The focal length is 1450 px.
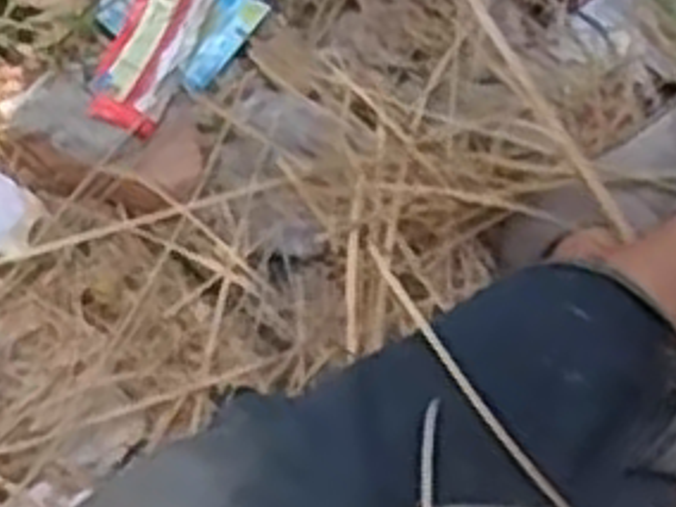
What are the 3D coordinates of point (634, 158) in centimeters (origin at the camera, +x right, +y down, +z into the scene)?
(18.1, -6.0, 93.1)

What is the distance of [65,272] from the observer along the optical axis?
92.7 cm

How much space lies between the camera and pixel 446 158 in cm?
97.8

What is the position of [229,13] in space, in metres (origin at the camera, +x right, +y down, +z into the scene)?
(-0.079, -0.175, 1.046)

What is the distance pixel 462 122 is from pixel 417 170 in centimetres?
5.7

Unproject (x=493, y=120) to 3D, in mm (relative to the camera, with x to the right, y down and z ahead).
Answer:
(104, -91, 1004)

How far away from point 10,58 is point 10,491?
30.3 cm

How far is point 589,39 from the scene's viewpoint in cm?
108.5

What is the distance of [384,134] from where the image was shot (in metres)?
0.986

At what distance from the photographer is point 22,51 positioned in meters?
0.985

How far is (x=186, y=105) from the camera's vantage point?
993 mm

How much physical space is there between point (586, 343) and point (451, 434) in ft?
0.431

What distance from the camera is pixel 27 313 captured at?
0.919 m

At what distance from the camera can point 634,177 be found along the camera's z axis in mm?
914

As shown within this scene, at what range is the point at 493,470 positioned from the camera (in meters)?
0.683

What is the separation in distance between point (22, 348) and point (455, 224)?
0.956ft
